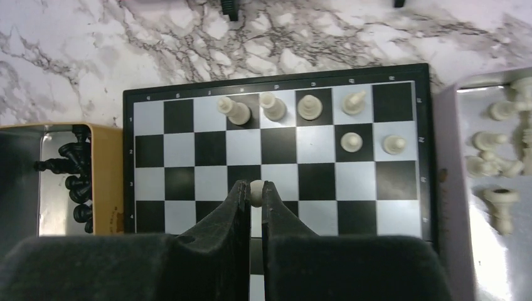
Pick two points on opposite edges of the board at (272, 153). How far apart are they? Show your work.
Physical size ≈ 27.8 cm
Edges: (124, 155), (433, 152)
Size in pixels = √((433 − 124)² + (155 − 152)²) = 309 px
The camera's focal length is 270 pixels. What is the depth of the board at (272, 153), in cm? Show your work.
Depth = focal length × physical size / size in pixels = 270 × 27.8 / 309 = 24.3 cm
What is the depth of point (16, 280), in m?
0.03
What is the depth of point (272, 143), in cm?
23.8
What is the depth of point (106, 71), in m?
0.29
